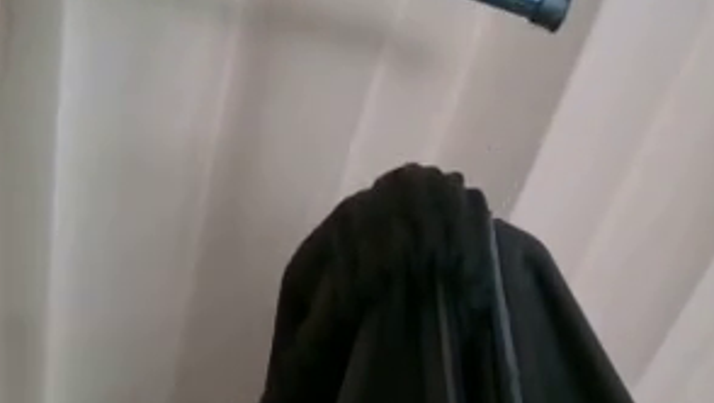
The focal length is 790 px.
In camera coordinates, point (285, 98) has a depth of 653 mm.
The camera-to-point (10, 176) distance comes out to 747 mm.
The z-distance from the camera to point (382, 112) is 639 mm.
